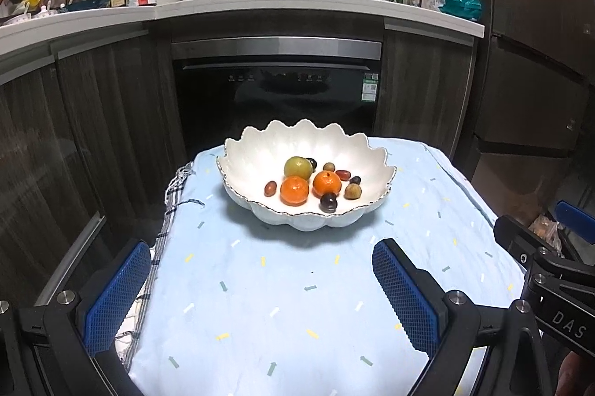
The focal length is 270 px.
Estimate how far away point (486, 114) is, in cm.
58.7
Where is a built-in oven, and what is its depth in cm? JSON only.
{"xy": [233, 83], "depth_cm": 72.8}
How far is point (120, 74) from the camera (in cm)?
53.0
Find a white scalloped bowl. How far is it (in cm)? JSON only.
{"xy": [253, 161], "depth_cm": 49.2}
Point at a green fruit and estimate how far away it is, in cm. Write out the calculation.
Pixel: (297, 167)
Edge pixels: (284, 165), (312, 170)
Apparent span = √((312 - 284)² + (170 - 165)²) = 28 px
True span ≈ 4.7 cm
Depth = focal length · true span / apparent span = 270 · 4.7 / 28 = 45.3 cm
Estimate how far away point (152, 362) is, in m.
0.202
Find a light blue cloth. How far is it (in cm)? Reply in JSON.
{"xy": [211, 383], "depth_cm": 18.9}
